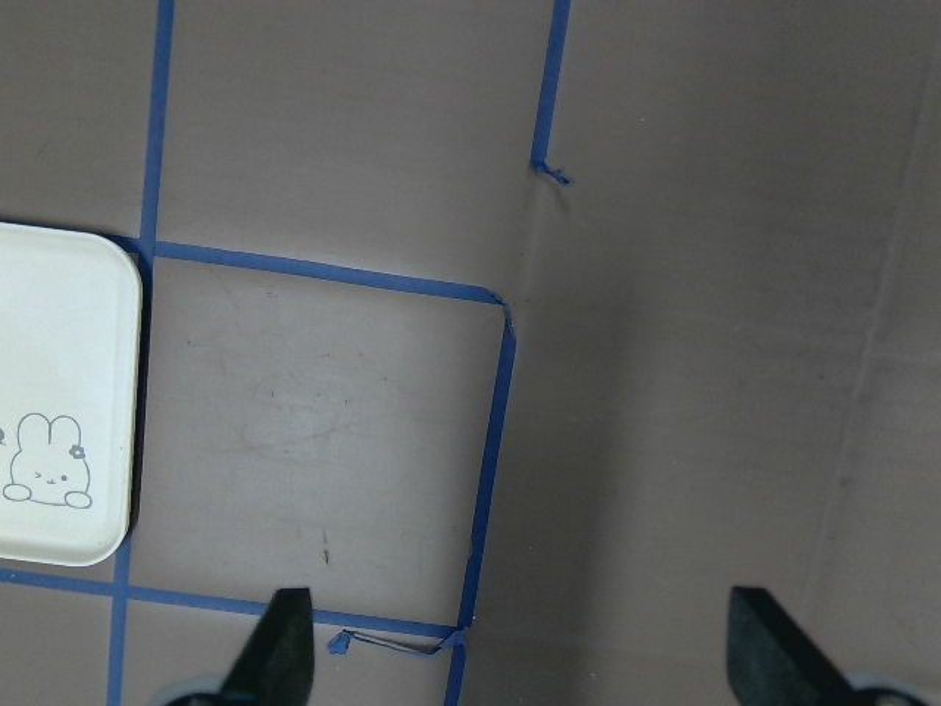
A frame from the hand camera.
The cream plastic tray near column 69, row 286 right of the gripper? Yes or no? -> no
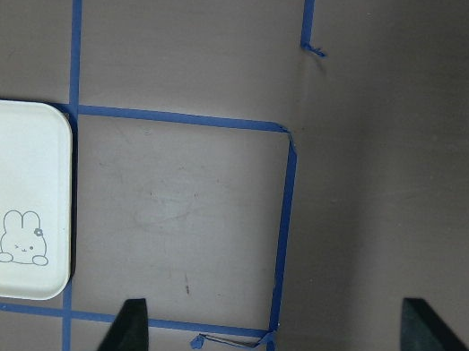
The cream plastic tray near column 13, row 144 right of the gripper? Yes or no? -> no
